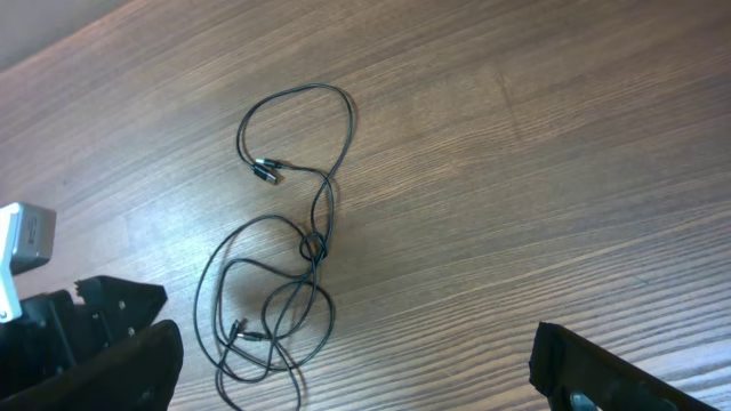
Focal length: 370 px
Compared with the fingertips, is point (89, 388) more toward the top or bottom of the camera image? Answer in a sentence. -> Point (89, 388) is nearer the bottom of the camera image than the fingertips.
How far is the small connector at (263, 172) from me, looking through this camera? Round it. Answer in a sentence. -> The range from the camera to the small connector at (263, 172) is 0.43 m.
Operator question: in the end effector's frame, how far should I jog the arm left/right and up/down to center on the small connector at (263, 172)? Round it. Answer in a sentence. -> The in-plane displacement from the gripper axis to the small connector at (263, 172) amounts to 0.12 m to the left and 0.08 m down.
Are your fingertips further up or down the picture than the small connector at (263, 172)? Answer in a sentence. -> In the picture, the fingertips appear further down.
